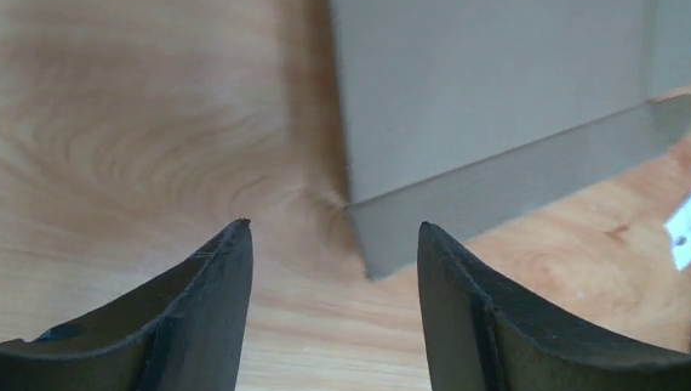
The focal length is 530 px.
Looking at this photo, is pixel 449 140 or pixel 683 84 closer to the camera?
pixel 449 140

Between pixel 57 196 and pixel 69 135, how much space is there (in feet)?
0.057

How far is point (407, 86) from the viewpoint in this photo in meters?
0.199

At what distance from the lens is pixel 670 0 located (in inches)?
10.97

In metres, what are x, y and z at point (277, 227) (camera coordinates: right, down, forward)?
(-0.024, 0.011, 0.186)

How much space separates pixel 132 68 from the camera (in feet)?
0.476

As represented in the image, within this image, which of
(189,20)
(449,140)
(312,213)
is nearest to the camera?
(189,20)

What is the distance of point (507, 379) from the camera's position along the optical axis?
0.071m

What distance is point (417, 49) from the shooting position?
0.196m

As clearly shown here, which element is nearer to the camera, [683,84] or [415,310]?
[415,310]

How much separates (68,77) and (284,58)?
0.064 meters

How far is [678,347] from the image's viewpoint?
0.409 metres

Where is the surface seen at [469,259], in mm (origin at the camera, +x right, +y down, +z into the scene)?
(28, 14, 118)

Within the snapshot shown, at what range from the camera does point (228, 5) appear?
0.154 meters

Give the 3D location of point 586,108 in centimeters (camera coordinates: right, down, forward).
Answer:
(12.2, -4.4, 26.4)

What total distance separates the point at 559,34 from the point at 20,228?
226 mm

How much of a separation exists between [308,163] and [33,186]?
0.279ft

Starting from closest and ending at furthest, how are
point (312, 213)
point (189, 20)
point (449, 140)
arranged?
1. point (189, 20)
2. point (312, 213)
3. point (449, 140)

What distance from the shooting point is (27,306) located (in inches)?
5.84

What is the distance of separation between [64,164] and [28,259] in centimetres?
2.9

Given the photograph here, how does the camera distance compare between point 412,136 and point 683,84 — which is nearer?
point 412,136

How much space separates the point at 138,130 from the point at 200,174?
0.024m

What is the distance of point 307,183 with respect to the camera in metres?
0.188
